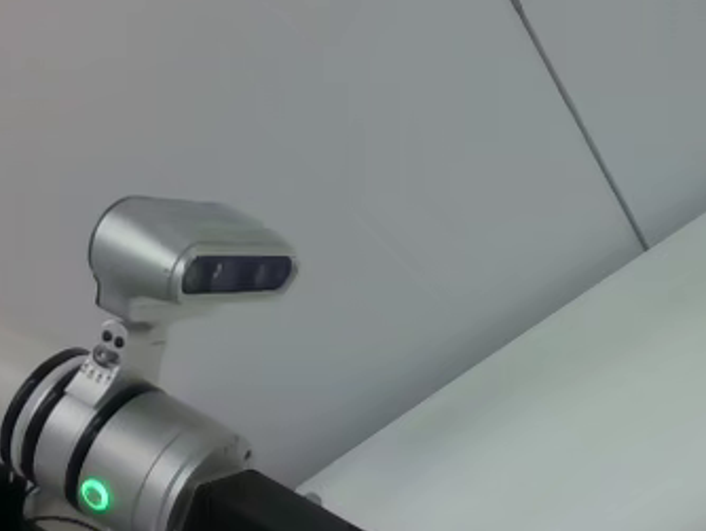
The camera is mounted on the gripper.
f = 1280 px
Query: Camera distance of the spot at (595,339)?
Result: Depth: 77.7 cm.
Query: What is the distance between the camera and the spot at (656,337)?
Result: The camera is 72.9 cm from the spot at (656,337).
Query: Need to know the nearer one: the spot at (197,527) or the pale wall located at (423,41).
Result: The spot at (197,527) is in front.
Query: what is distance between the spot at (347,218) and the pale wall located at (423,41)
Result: That's roughly 12.3 cm.
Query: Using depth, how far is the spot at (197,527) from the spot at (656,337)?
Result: approx 33.3 cm
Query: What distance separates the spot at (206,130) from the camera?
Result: Roughly 80.6 cm from the viewpoint.
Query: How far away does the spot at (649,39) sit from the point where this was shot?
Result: Approximately 84.0 cm.
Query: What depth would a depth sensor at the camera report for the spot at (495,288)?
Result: 86.2 cm, roughly.
